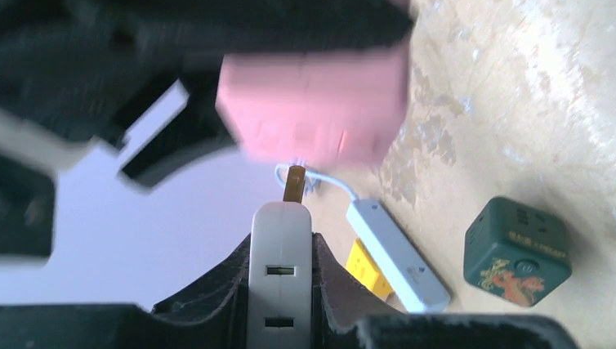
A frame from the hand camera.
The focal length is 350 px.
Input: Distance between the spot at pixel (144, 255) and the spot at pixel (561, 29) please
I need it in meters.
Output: Around 0.733 m.
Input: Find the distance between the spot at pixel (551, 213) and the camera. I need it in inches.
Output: 11.1 in or so.
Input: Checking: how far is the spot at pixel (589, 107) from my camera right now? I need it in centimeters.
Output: 25.1 cm from the camera.
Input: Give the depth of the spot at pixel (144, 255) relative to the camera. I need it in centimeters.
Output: Roughly 70.1 cm.
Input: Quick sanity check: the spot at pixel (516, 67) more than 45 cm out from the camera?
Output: No
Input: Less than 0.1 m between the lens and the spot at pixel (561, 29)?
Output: No
